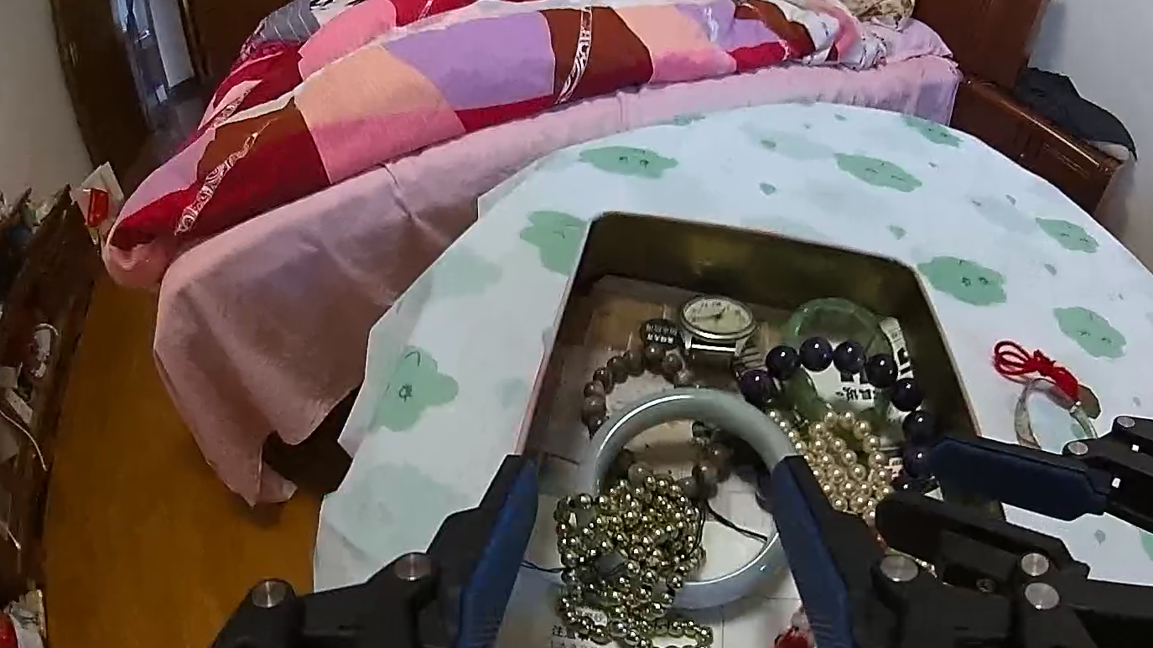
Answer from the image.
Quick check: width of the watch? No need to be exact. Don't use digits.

Three centimetres

